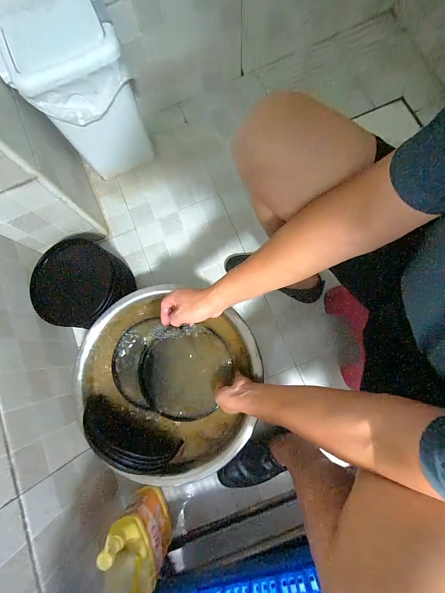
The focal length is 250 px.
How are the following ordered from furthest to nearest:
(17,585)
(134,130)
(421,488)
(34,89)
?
(134,130) > (34,89) > (17,585) > (421,488)

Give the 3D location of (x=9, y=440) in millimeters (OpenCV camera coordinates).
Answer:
(-409, 276, 463)

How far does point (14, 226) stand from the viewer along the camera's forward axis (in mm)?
675

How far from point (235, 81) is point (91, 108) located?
433mm

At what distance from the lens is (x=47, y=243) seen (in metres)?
0.78

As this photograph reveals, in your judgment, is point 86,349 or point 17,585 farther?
point 86,349

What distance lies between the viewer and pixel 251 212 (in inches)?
31.79

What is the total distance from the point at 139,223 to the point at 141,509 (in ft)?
2.57

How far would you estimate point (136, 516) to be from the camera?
531mm

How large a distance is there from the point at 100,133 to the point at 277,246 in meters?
0.67

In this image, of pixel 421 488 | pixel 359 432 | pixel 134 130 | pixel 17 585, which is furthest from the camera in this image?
pixel 134 130

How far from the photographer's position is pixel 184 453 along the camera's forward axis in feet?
1.91

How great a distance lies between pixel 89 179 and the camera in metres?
0.94

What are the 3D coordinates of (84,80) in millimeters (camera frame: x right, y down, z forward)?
(-316, -488, 589)

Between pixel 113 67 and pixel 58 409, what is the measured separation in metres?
0.81

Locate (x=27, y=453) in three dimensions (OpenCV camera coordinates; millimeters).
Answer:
(-387, 311, 478)

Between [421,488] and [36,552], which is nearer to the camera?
[421,488]

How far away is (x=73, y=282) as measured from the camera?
70.0 centimetres

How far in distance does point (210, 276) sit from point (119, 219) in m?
0.36

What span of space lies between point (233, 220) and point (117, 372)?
567 mm

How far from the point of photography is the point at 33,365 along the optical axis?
594 mm

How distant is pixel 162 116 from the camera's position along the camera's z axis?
0.84 metres

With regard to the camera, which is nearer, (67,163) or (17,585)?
(17,585)
